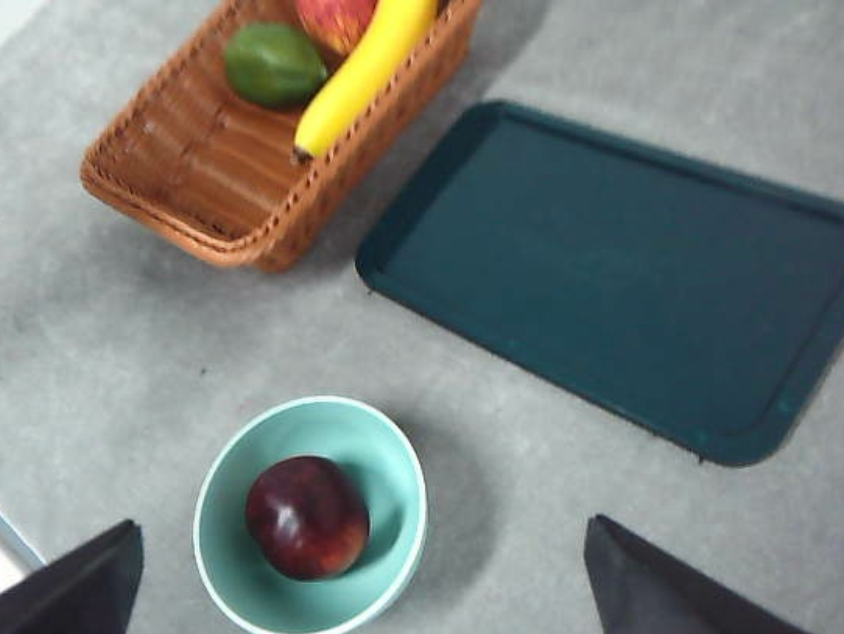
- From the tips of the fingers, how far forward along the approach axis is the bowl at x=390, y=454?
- 229 mm
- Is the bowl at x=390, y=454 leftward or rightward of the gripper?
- Right
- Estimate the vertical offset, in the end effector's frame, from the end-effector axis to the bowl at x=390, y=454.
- 104 mm down
